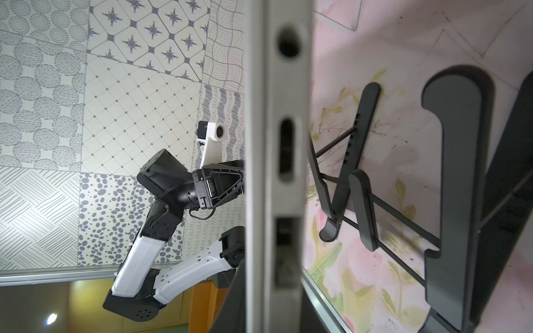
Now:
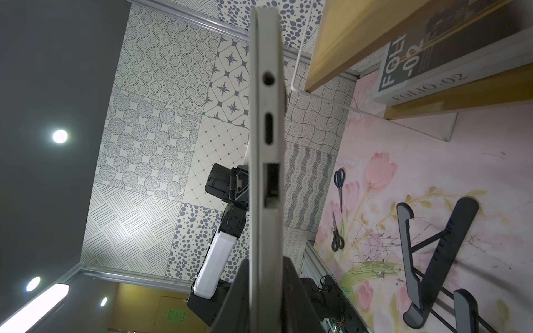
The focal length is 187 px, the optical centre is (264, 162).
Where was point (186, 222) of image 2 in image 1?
[93, 197]
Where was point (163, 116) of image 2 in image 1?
[23, 55]
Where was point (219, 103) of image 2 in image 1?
[110, 37]
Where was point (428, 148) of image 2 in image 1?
[339, 48]
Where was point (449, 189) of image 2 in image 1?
[356, 84]
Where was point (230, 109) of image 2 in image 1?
[128, 45]
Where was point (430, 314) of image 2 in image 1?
[342, 222]
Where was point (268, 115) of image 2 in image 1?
moved
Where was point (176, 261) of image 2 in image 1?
[90, 245]
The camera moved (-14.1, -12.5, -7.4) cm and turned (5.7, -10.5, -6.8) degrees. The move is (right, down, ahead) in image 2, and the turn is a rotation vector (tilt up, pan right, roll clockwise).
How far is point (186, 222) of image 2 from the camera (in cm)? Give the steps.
In image 1: (93, 197)
Lens distortion: small
Corrected for the turn = (93, 197) rotated by (-5.7, 10.5, 6.8) degrees = (142, 194)
Shift in x = 142 − 186 = -44 px
Pixels from centre = 142 − 264 = -122 px
Depth = (focal length × move right − pixels from centre × move ahead) ÷ shift = (187 × (-14.1) − (-122) × (-7.4)) ÷ (-44) = (-2636.7 − 902.8) ÷ (-44) = -3539.5 ÷ (-44) = 80.4 cm
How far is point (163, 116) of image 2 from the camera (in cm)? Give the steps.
In image 1: (23, 55)
Lens distortion: small, but non-square pixels can throw off triangulation
Depth by eye ≈ 74.3 cm
